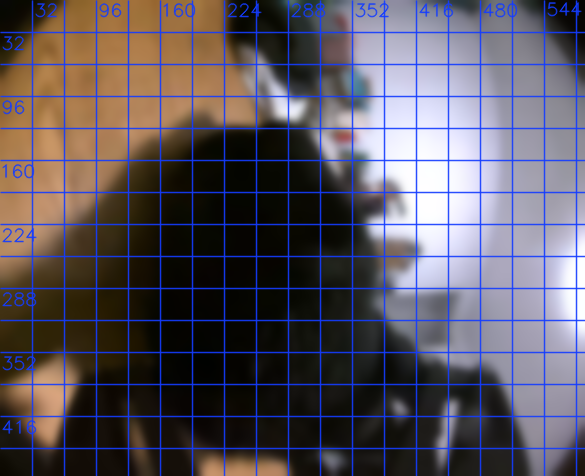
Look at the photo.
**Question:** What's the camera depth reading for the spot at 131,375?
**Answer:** 0.06 meters

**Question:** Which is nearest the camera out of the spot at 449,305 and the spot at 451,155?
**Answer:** the spot at 451,155

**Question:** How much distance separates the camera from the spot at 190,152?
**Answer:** 0.18 meters

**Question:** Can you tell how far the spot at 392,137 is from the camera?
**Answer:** 2.10 meters

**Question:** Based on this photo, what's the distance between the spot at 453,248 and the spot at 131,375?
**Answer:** 3.52 meters

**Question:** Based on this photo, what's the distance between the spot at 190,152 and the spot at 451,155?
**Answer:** 2.93 meters

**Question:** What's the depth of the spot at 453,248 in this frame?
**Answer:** 2.61 meters

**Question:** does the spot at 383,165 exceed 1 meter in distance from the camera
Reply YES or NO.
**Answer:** YES

